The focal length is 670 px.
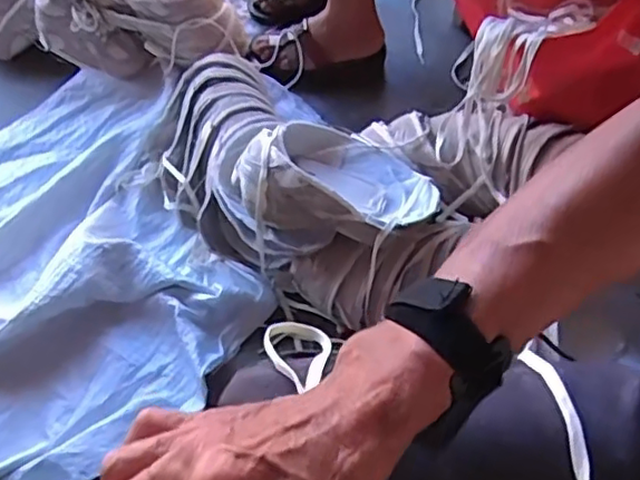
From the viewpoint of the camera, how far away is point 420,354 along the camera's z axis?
0.304m

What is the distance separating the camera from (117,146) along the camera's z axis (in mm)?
1066

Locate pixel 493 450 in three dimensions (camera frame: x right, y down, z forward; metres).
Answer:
(0.105, 0.128, 0.409)

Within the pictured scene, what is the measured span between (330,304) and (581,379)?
0.457m

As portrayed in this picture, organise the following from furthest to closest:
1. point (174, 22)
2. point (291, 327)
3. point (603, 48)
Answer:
point (174, 22) → point (603, 48) → point (291, 327)

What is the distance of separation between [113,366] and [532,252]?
72.7 centimetres

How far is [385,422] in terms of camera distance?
0.975ft

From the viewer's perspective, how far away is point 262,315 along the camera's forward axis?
923 mm

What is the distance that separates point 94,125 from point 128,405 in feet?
1.692

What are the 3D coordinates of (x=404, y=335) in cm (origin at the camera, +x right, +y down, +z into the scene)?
(3.9, 4.5, 31.5)

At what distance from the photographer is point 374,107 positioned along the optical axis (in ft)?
3.940

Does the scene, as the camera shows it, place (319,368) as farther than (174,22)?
No

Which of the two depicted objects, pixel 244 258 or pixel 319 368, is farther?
pixel 244 258

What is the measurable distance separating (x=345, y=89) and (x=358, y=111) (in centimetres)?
4.7

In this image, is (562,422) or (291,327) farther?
(291,327)

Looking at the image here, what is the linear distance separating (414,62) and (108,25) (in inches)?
21.30

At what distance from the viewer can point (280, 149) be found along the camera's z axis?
795 mm

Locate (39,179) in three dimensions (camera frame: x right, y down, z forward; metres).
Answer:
(-0.459, -0.099, 1.085)

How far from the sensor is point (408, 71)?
1.204 metres

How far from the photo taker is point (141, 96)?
1163 millimetres

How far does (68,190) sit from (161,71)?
0.896 ft

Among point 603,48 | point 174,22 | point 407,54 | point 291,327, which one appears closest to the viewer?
point 291,327

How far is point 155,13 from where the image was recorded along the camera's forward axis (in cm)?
107.0
